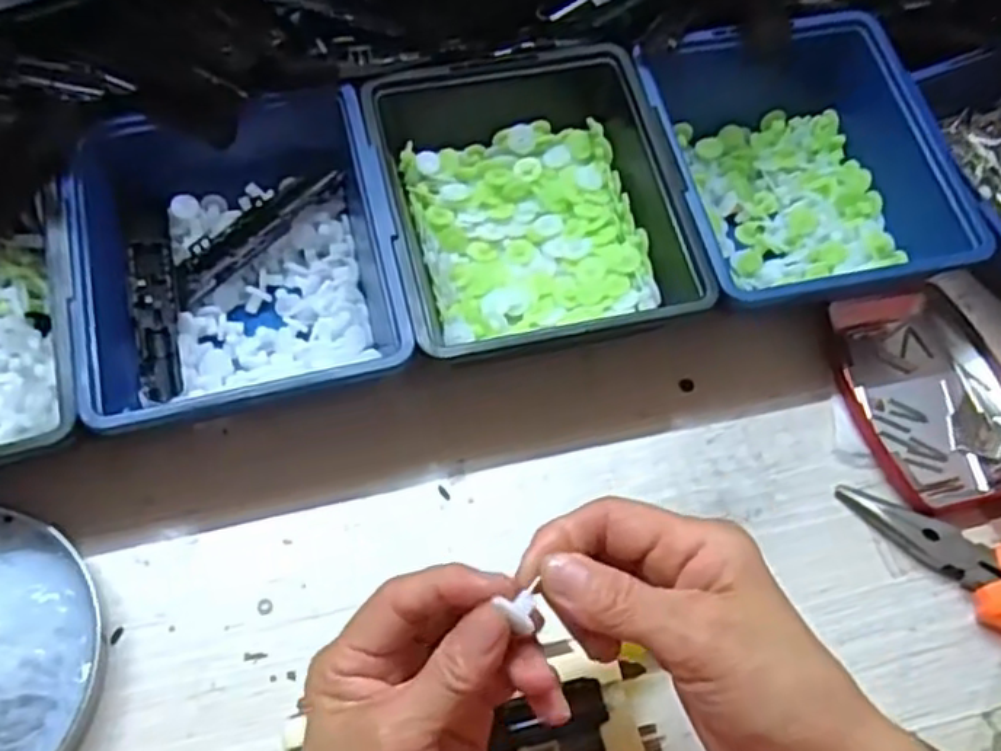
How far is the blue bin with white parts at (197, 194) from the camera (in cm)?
43.0
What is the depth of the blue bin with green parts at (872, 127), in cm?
46.7
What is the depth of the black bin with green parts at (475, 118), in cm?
44.1
